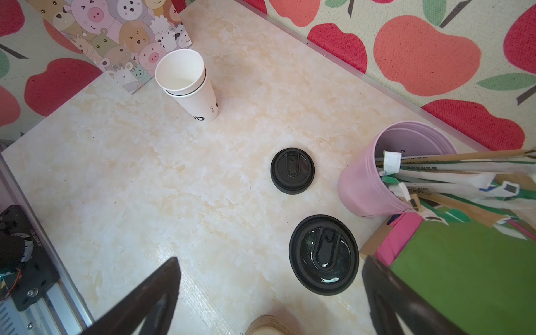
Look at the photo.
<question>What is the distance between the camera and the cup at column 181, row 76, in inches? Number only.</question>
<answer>14.2</answer>
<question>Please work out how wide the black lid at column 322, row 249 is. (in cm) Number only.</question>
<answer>8.5</answer>
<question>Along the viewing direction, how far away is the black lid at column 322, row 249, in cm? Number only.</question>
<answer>23.5</answer>
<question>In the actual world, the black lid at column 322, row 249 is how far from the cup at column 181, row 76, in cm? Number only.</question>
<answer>36.9</answer>
